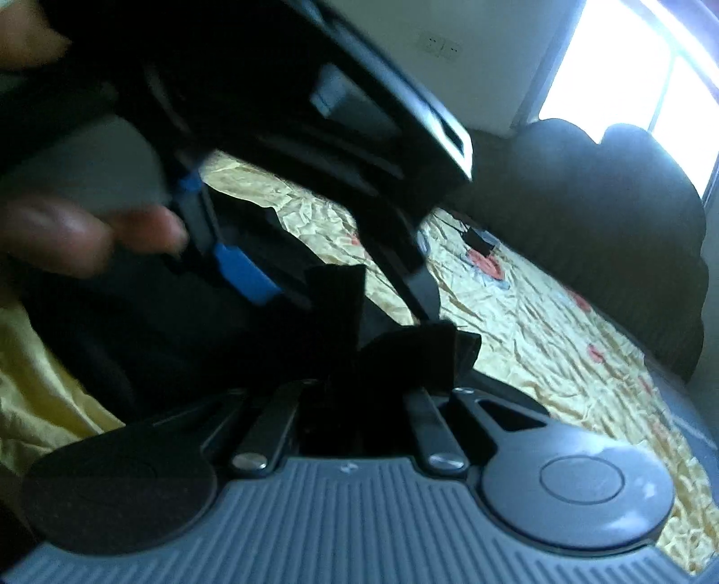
Find the black pants. Give the pixel, then the depth in inches. Not visible? Then just say "None". -> [374, 320], 10 in
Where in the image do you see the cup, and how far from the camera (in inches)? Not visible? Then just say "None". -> None
